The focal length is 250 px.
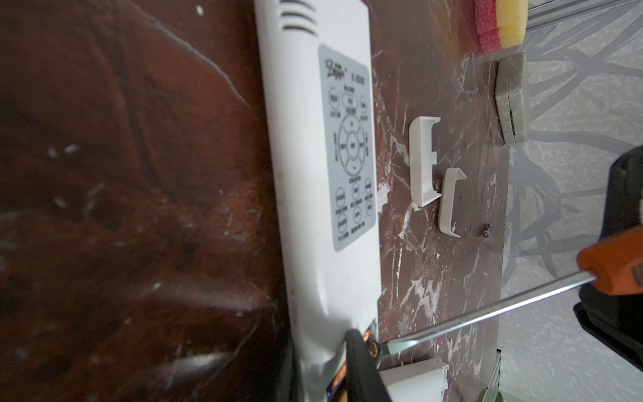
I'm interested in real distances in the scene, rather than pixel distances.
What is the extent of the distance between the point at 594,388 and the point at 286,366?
77.4 centimetres

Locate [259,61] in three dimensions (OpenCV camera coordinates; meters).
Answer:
(-0.020, -0.043, 0.083)

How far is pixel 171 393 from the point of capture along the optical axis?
67mm

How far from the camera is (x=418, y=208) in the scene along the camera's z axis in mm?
188

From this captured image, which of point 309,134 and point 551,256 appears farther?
point 551,256

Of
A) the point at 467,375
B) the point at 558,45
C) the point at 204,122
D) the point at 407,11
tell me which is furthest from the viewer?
the point at 558,45

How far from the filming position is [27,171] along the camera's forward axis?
0.156 feet

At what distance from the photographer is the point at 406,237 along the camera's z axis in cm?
17.5

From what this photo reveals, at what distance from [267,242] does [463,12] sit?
11.54 inches

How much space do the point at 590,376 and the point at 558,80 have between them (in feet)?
1.918

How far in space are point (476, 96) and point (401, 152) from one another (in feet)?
0.709

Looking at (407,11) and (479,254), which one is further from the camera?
(479,254)

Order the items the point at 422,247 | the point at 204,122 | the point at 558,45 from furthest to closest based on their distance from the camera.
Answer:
the point at 558,45, the point at 422,247, the point at 204,122

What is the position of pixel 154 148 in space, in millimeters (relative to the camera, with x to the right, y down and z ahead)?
(-42, -12, 62)

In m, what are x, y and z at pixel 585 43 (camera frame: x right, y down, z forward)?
(0.550, -0.306, 0.519)

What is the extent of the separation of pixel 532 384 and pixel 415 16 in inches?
30.32

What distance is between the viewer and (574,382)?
0.523 meters

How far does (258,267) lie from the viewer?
8.5 cm

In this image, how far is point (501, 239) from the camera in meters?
0.538

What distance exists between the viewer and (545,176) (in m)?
0.558

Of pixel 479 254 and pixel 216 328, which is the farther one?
pixel 479 254

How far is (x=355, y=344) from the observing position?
8.2 cm

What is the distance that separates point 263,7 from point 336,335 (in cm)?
9.9
